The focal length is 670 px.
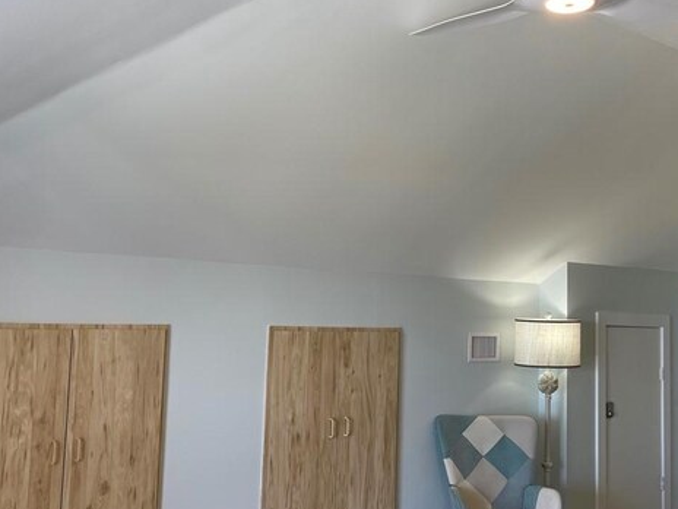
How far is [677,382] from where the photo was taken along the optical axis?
5442 mm

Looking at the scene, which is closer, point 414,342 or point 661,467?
point 414,342

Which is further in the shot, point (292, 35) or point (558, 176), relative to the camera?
point (558, 176)

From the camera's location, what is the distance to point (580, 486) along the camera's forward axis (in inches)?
185

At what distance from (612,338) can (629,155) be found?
5.81ft

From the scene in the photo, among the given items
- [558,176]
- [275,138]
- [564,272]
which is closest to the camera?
[275,138]

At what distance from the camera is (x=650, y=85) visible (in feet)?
10.4

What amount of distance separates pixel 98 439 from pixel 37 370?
435mm

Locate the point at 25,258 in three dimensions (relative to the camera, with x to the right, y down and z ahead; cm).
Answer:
(-137, 2, 289)

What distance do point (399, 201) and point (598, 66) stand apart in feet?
3.62

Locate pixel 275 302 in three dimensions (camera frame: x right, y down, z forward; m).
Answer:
(-0.35, 0.26, 3.64)

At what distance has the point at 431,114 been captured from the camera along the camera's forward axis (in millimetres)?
2907

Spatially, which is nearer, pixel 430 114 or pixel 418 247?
pixel 430 114

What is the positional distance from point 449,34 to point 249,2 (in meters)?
0.80

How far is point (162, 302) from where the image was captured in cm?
327

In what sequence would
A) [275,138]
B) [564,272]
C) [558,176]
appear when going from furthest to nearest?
[564,272] > [558,176] > [275,138]

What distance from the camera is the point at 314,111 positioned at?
271 centimetres

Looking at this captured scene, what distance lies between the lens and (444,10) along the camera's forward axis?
7.81 feet

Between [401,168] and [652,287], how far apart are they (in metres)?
3.08

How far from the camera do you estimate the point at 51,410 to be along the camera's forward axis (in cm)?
291

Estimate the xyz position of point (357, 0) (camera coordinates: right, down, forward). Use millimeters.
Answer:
(60, -847, 2231)

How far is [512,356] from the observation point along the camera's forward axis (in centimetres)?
468

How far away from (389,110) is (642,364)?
3.48m
